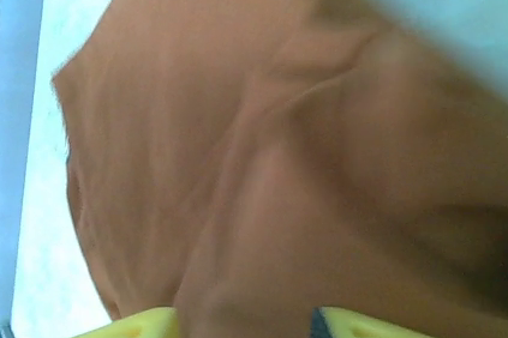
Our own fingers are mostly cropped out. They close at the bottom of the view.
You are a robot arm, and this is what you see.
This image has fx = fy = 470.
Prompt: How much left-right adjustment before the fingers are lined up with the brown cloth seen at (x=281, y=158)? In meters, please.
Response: right 0.014 m

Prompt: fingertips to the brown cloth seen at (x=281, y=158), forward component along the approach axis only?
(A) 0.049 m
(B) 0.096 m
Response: B

